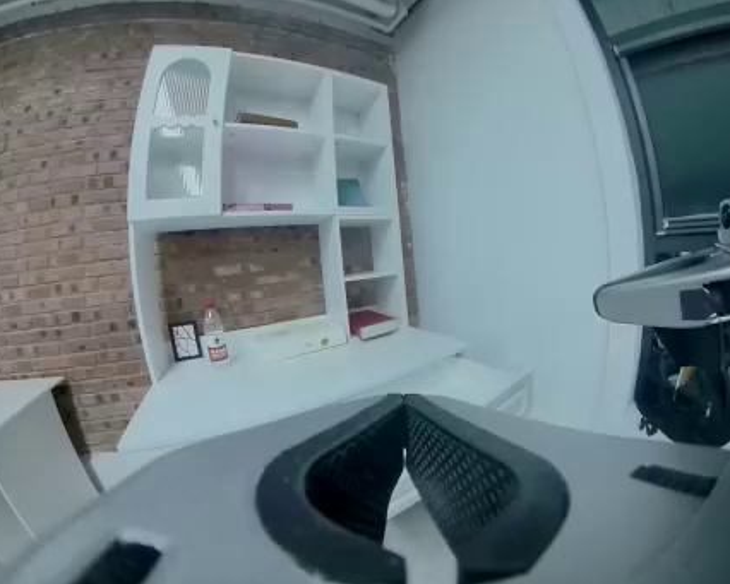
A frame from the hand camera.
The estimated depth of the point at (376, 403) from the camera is 102 millimeters.
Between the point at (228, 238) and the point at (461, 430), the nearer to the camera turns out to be the point at (461, 430).
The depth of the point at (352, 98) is 1098 millimeters.
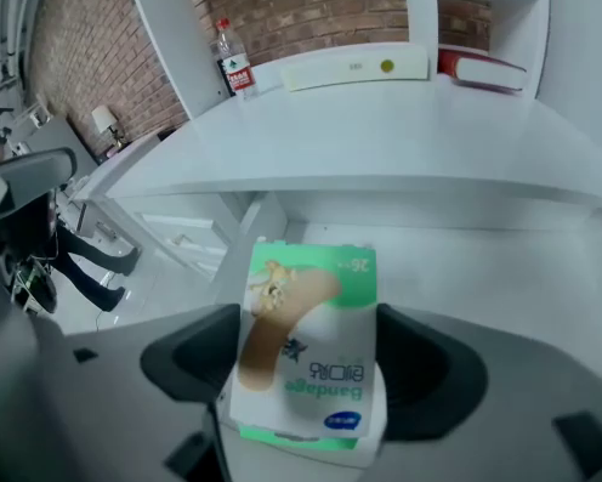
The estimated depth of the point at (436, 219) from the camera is 208 millimeters.
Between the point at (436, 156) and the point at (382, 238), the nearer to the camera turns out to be the point at (436, 156).
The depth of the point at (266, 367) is 82 millimeters.
